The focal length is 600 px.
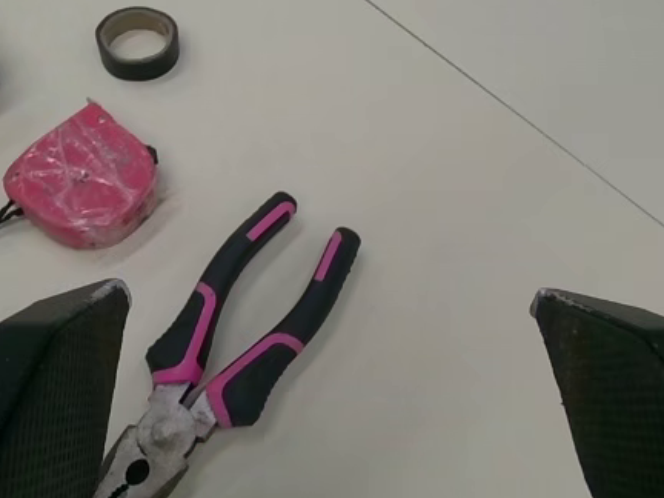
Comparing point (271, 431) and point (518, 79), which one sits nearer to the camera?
point (271, 431)

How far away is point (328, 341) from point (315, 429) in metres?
0.04

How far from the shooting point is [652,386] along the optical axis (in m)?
0.07

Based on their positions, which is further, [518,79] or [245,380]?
[518,79]

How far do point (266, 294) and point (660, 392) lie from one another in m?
0.19

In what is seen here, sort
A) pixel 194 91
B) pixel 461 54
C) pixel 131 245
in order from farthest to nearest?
pixel 461 54 > pixel 194 91 > pixel 131 245

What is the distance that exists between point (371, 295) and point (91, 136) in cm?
14.0

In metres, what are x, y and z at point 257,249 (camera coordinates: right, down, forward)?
(-0.032, 0.000, 0.254)

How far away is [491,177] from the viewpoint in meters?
0.30

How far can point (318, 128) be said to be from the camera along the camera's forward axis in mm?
300

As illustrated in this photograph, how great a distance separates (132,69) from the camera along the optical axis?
290 mm

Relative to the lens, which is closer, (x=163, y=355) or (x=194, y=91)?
(x=163, y=355)

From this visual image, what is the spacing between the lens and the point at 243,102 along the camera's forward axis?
0.30m

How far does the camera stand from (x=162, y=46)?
31.0cm

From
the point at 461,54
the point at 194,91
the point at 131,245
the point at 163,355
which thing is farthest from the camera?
the point at 461,54

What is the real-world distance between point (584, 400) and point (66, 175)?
0.731 feet

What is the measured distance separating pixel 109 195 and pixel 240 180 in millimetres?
60

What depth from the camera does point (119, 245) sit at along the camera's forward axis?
0.25 m

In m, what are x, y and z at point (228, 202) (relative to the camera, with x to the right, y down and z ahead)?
(-0.048, -0.021, 0.272)

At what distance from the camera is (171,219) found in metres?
0.26

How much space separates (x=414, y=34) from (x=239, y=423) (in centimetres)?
23.8

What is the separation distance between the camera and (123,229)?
0.821ft

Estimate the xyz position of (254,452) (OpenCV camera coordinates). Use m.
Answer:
(-0.030, 0.077, 0.223)
